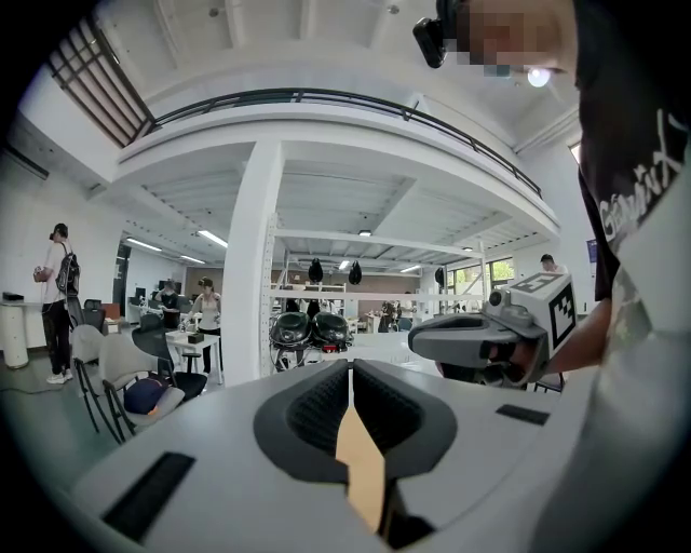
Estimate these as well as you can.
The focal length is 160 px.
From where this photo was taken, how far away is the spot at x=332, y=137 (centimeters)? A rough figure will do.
Close to 112 cm.
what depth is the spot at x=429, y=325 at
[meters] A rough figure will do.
Close to 0.16 m.
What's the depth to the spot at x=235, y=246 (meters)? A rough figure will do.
0.92 m or so.
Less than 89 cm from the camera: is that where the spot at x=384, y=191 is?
no
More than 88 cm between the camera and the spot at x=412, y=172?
yes
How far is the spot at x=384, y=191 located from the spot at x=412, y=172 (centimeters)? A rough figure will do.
I'd say 73 cm.
